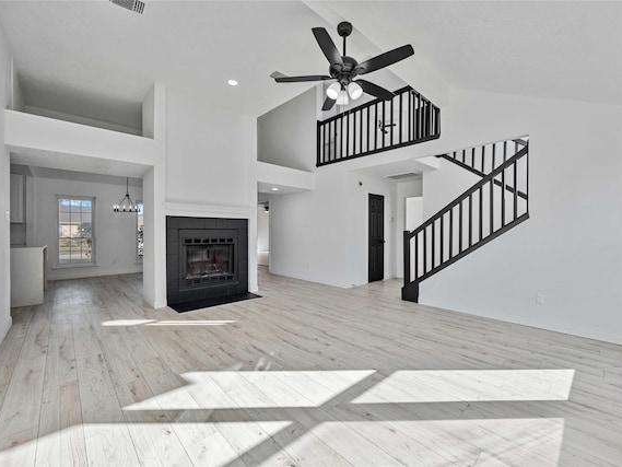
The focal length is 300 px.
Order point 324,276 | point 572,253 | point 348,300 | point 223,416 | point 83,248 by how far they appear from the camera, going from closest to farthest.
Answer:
point 223,416 → point 572,253 → point 348,300 → point 324,276 → point 83,248

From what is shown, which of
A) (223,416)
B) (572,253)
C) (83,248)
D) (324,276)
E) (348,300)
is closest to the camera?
(223,416)

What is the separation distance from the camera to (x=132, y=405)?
2.12 meters

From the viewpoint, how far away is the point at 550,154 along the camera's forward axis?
363cm

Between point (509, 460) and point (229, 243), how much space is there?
4.83 m

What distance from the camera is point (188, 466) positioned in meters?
1.57

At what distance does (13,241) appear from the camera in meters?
6.70

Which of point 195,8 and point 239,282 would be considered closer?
point 195,8

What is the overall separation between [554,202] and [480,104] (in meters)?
1.63

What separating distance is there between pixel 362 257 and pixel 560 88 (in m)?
4.35

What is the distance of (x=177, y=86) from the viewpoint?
4.69 metres

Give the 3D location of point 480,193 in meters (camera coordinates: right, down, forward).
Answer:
(2.56, -0.61, 4.48)

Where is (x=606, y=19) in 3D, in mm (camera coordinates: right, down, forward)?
(1986, -1441, 1977)

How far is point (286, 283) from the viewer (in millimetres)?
6702

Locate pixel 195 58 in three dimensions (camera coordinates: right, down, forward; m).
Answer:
(-1.49, -2.27, 3.96)

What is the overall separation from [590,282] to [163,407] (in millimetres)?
4393

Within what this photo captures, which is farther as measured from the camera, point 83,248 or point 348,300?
point 83,248

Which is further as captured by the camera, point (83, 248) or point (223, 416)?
point (83, 248)

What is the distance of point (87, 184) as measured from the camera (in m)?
7.86

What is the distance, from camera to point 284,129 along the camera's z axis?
8.06 m

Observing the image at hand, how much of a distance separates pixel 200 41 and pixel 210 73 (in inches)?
28.2

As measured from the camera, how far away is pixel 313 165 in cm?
714

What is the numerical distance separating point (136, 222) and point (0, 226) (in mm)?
5547
